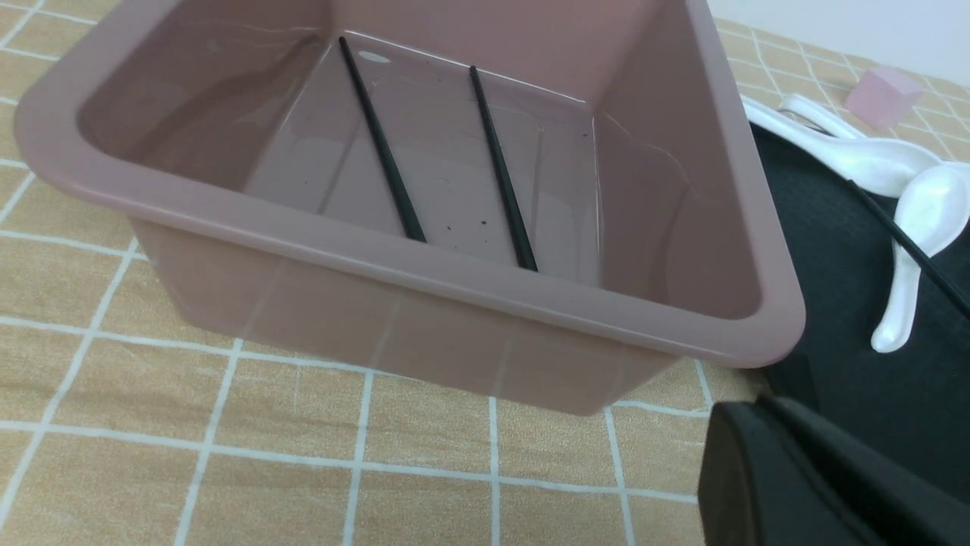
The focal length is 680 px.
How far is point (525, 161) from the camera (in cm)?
37.9
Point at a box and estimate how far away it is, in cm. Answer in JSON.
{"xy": [424, 272], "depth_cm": 17.5}
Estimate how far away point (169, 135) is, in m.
0.230
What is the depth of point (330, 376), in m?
0.249
